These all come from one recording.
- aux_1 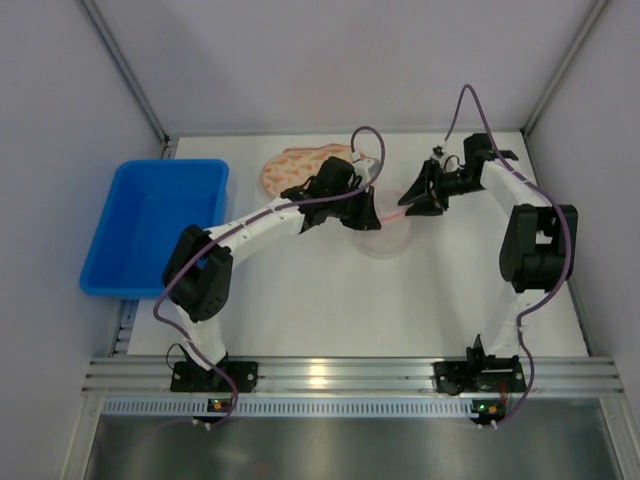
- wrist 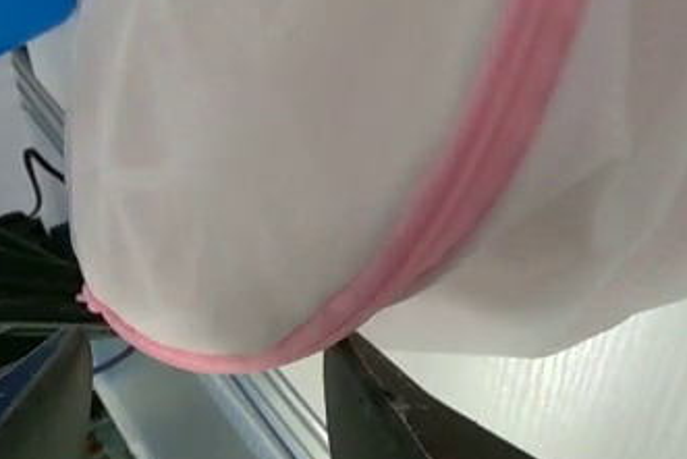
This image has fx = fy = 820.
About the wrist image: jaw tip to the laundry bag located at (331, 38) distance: 5.8 centimetres
